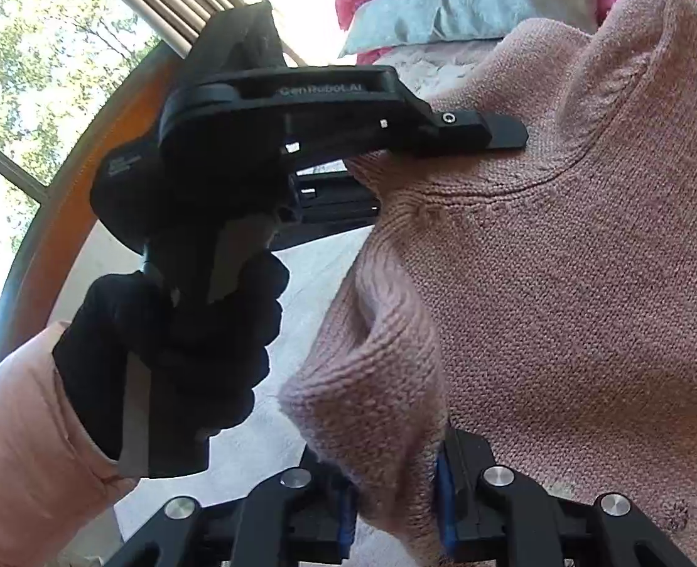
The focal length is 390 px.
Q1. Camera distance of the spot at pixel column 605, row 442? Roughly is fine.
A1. Estimated at 10 centimeters.

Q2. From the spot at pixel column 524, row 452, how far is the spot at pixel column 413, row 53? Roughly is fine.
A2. Around 57 centimeters, point to point.

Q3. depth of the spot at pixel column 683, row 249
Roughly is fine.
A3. Close to 10 centimeters.

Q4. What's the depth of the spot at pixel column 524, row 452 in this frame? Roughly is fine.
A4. It's roughly 12 centimeters from the lens.

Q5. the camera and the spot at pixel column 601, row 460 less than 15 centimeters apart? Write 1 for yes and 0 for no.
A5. 1

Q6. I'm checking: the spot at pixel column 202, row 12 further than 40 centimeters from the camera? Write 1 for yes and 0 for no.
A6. 1

